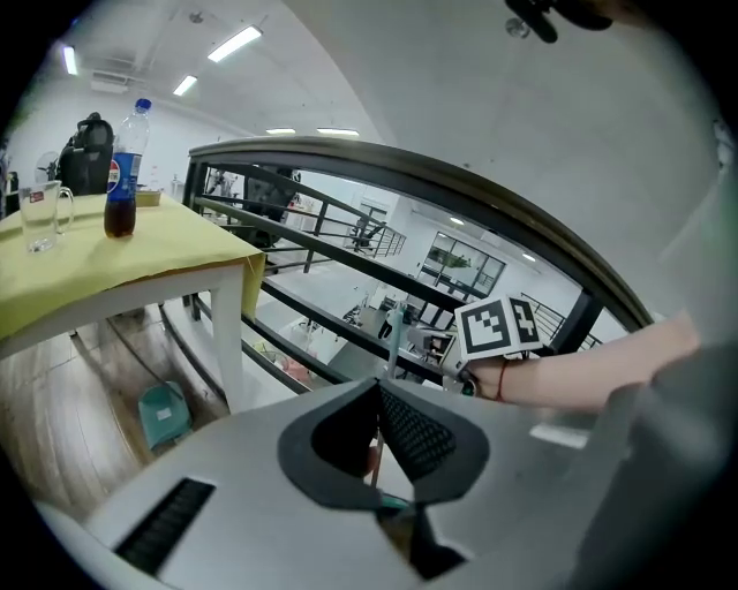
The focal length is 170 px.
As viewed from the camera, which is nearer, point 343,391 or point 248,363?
point 343,391

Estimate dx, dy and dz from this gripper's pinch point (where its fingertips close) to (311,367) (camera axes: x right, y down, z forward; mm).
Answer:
(-194, 174, 387)

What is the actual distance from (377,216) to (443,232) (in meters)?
2.60

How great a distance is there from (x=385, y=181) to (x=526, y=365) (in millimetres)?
361

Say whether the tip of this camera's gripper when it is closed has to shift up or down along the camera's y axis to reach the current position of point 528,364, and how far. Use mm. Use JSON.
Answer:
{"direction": "down", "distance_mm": 28}

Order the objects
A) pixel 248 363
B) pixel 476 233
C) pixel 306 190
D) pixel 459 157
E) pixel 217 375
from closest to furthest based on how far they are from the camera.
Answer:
pixel 217 375, pixel 248 363, pixel 306 190, pixel 459 157, pixel 476 233

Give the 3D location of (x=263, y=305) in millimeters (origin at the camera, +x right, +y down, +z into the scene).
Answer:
(-840, 97, 1216)

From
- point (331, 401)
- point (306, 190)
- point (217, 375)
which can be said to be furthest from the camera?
point (306, 190)

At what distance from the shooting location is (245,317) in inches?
21.56

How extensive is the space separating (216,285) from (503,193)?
1.737ft

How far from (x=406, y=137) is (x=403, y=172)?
9.980 feet

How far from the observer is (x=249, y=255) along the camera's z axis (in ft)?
0.88

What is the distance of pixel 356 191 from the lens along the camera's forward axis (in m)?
4.35

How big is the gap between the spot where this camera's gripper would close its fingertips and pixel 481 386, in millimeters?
159

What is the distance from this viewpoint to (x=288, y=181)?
3.594ft

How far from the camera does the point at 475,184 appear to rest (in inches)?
9.59

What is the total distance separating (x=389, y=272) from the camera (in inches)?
13.69

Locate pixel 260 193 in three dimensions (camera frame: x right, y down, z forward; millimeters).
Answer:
(-1013, -910, 1284)

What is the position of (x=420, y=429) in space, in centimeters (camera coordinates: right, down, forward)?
(2.1, 6.0, 6.4)

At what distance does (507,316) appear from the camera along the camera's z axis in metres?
0.15

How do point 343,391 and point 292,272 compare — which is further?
point 292,272

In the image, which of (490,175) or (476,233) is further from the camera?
(476,233)

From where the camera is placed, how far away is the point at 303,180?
4.38 m

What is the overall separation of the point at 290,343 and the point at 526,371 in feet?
1.94

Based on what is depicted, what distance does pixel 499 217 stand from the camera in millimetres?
249

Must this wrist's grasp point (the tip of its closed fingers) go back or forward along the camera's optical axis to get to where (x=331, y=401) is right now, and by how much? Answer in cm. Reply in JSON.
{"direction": "back", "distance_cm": 3.4}

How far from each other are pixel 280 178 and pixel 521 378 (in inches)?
59.35
